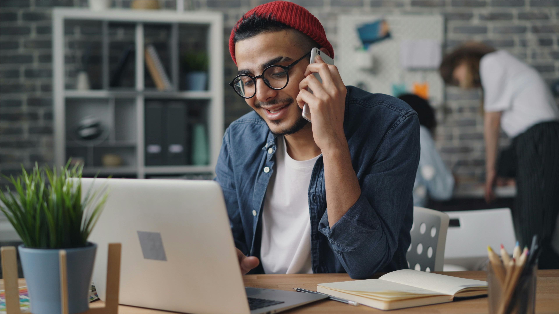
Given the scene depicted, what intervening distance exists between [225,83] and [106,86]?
87cm

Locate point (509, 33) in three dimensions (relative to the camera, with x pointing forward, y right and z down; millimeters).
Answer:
(3832, 1862, -1004)

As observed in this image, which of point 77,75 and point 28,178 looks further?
point 77,75

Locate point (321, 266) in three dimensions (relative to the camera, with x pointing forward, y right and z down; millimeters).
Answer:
(1257, 113, 291)

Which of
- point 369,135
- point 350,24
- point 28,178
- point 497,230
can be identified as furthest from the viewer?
point 350,24

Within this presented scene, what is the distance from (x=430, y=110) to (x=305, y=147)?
156 cm

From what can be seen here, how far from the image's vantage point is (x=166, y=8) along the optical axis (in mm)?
3561

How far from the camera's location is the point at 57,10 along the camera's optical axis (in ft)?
9.90

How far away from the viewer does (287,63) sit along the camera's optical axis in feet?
4.11

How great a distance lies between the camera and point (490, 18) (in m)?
3.82

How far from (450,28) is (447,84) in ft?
1.56

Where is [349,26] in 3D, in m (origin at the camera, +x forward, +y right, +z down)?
(3.73, 0.55, -1.03)

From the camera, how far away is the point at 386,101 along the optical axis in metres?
1.26

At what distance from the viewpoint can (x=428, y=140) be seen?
2.65m

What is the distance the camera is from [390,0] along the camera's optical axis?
12.3 ft

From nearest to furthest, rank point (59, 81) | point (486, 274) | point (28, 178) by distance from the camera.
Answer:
point (28, 178)
point (486, 274)
point (59, 81)

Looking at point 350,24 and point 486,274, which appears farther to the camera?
point 350,24

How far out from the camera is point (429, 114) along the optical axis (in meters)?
2.70

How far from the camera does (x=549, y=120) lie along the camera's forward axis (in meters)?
2.92

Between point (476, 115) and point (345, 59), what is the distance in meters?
1.17

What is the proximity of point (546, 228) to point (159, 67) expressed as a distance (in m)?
2.63

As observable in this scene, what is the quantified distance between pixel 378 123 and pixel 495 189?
2452 millimetres
